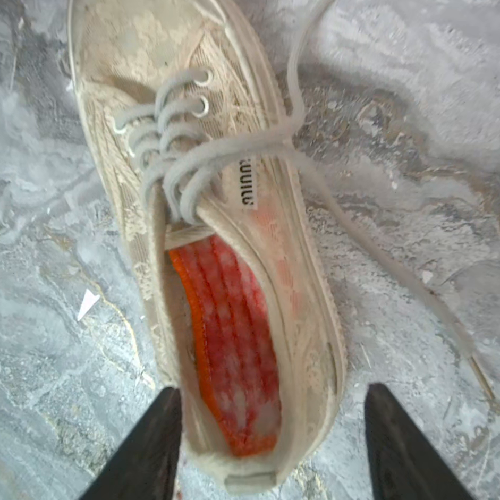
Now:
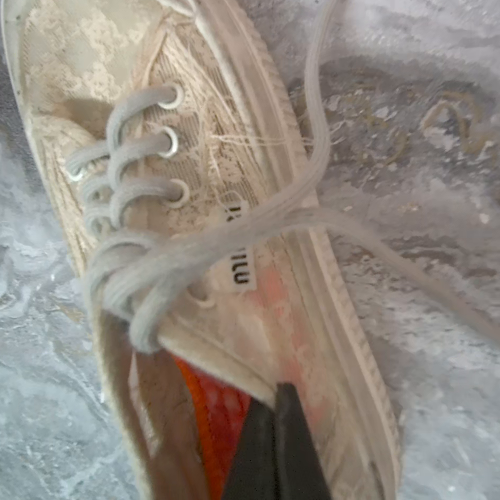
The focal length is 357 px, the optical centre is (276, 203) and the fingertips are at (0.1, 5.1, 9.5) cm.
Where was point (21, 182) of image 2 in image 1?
[31, 128]
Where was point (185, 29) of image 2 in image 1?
[217, 33]
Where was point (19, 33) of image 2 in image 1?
[85, 19]
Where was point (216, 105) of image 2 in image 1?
[235, 87]
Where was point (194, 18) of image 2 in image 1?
[223, 27]
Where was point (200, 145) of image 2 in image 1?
[223, 112]
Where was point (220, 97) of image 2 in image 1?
[238, 82]
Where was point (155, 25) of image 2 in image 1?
[196, 28]
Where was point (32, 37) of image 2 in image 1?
[94, 24]
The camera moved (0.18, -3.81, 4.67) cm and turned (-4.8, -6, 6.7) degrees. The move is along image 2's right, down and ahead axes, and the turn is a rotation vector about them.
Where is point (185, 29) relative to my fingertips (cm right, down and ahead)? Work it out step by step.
Same point in image 1: (217, 33)
Lens distortion: small, but non-square pixels can throw off triangulation
Depth by eye ~ 11.7 cm
Right of the camera ~ -3.0 cm
Down from the camera ~ -5.3 cm
From the fingertips = (right, down, depth) - fingertips = (-3.0, -5.3, 11.7) - (0.1, 5.1, 9.5) = (-3.1, -10.4, 2.2) cm
Between the fingers? no
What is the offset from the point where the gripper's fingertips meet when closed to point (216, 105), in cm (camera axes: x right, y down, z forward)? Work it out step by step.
Same point in image 1: (235, 87)
Lens distortion: small, but non-square pixels can throw off triangulation
Depth by eye ~ 11.7 cm
Right of the camera ~ -2.0 cm
Down from the camera ~ -3.0 cm
From the fingertips = (right, down, depth) - fingertips = (-2.0, -3.0, 11.7) - (0.1, 5.1, 9.5) = (-2.1, -8.1, 2.2) cm
Between the fingers? no
